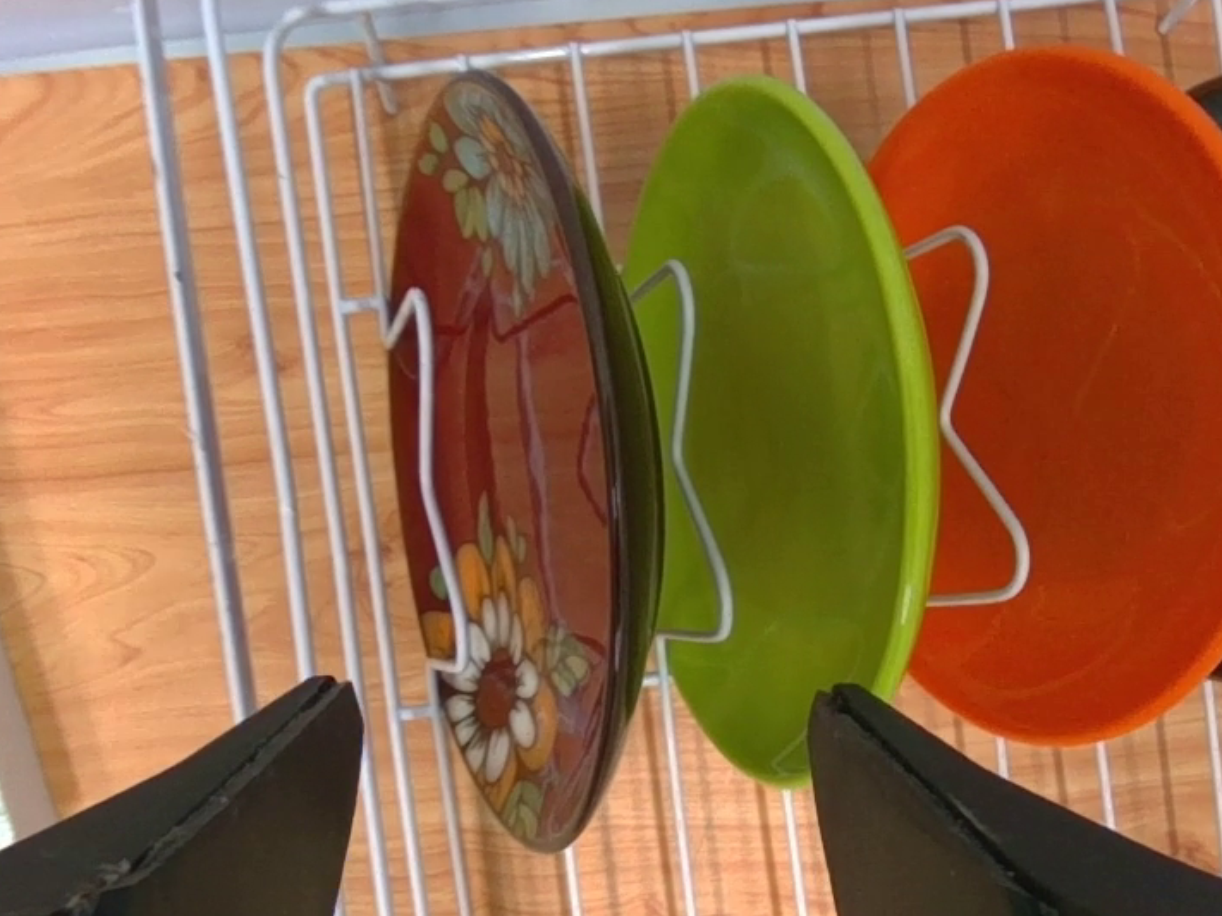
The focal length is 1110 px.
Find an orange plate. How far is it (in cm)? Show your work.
Pixel: (1131, 389)
Edge pixels: (1071, 48), (1123, 732)
Span in the image = √((1123 − 1071)² + (732 − 48)²) = 686 px
Actual span ≈ 13.0 cm
Distance = focal length × actual span / span in the image = 1110 × 13.0 / 686 = 21.0 cm
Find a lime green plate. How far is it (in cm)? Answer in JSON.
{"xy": [810, 432], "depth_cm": 20.4}
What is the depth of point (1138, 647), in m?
0.214
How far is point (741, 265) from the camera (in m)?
0.222
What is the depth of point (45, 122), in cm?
31.4
